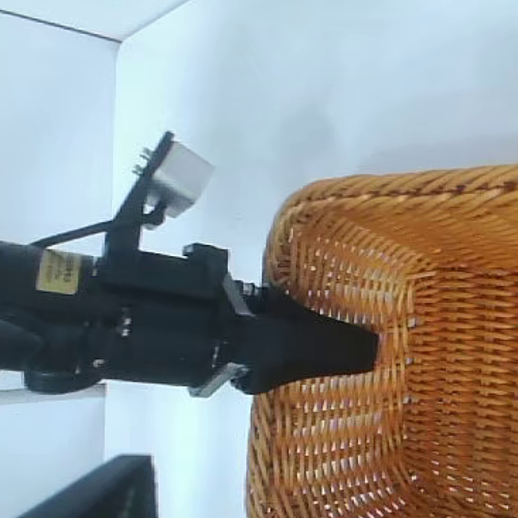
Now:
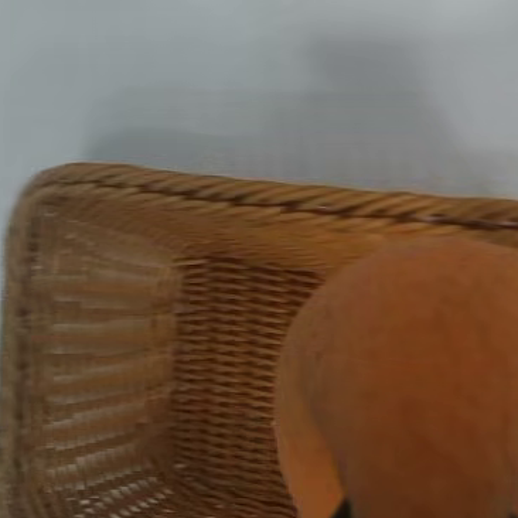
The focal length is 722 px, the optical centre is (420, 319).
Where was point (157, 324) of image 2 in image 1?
[392, 337]
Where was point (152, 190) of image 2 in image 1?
[381, 194]
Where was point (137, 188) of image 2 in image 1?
[369, 195]
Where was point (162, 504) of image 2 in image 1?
[396, 513]
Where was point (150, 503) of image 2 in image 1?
[386, 511]
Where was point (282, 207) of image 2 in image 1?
[501, 189]
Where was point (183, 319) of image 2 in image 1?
[415, 331]
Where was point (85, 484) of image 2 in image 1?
[328, 490]
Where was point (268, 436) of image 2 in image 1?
[496, 446]
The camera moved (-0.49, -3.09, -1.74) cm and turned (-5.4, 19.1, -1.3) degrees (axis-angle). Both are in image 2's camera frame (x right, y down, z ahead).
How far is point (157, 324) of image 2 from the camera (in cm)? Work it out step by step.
Same point in image 1: (392, 337)
Lens distortion: small
With the camera's turn undone = (392, 337) rotated by (5.4, -19.1, 1.3) degrees = (138, 263)
Disparity in y = 263 − 324 = -61 px
Pixels from centre = 263 − 319 = -56 px
Depth = (focal length × move down − pixels from centre × move ahead) ÷ disparity = (722 × (-3.09) − (-56) × (-1.74)) ÷ (-61) = (-2230.98 − 97.44) ÷ (-61) = -2328.42 ÷ (-61) = 38.2 cm
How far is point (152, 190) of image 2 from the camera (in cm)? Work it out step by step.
Same point in image 1: (381, 194)
Lens distortion: small
With the camera's turn undone = (381, 194) rotated by (5.4, -19.1, 1.3) degrees = (126, 105)
Disparity in y = 105 − 190 = -85 px
Pixels from centre = 105 − 319 = -214 px
Depth = (focal length × move down − pixels from centre × move ahead) ÷ disparity = (722 × (-3.09) − (-214) × (-1.74)) ÷ (-85) = (-2230.98 − 372.36) ÷ (-85) = -2603.34 ÷ (-85) = 30.6 cm
